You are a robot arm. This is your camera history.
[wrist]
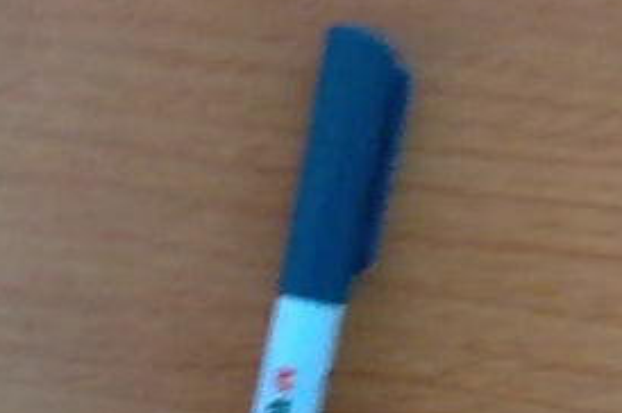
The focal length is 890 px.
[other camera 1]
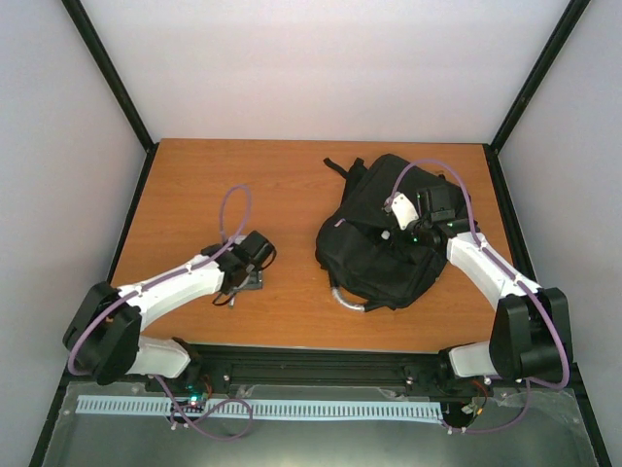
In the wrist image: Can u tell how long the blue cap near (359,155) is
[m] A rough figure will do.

0.04 m.

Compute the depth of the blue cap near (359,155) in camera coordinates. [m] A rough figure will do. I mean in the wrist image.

0.13 m.

